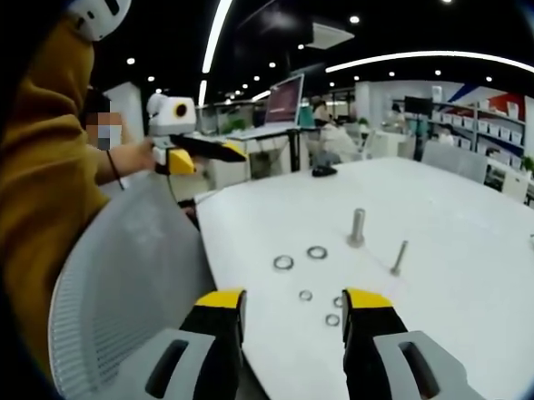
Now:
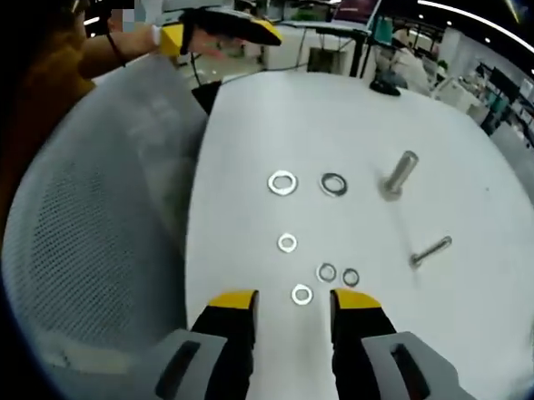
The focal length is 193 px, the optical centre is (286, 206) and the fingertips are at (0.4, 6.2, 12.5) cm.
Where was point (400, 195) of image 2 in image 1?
[364, 239]
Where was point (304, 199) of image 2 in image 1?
[302, 267]
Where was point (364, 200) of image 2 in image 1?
[341, 254]
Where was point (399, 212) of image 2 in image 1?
[368, 251]
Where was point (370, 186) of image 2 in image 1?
[341, 244]
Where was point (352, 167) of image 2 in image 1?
[324, 237]
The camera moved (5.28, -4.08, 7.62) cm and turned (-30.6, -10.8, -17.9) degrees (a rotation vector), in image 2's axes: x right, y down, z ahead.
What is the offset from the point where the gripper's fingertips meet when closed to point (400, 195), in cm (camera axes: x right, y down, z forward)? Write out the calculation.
Same point in image 1: (364, 239)
Lens distortion: too large to triangulate
Depth by eye: about 22.5 cm
Right of the camera: about 15.3 cm
Down from the camera: about -1.4 cm
Offset = (right, down, depth) - fingertips = (15.3, -1.4, 22.5) - (0.4, 6.2, 12.5) = (14.9, -7.6, 10.0) cm
Would the fingertips close on that exact spot? no
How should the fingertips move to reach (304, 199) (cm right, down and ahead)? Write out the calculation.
Same point in image 1: (302, 267)
Lens distortion: small
Without the rotation = (302, 267) rotated by (30.6, 10.8, 17.9) degrees = (335, 171)
Disparity in x = 335 - 304 = 31 px
Pixels from centre = 335 - 286 = 49 px
Depth = (focal length * move right - pixels from centre * move ahead) / disparity = (193 * 5.28 - 49 * 7.62) / 31 = (1019.04 - 373.38) / 31 = 645.66 / 31 = 20.8 cm
Right of the camera = (x - centre x) * depth / focal length = (304 - 286) * 20.8 / 193 = 1.9 cm
Down from the camera = (y - centre y) * depth / focal length = (199 - 206) * 20.8 / 193 = -0.8 cm
Offset = (right, down, depth) - fingertips = (1.9, -0.8, 20.8) - (0.4, 6.2, 12.5) = (1.5, -7.0, 8.3) cm
Would the fingertips close on that exact spot? no
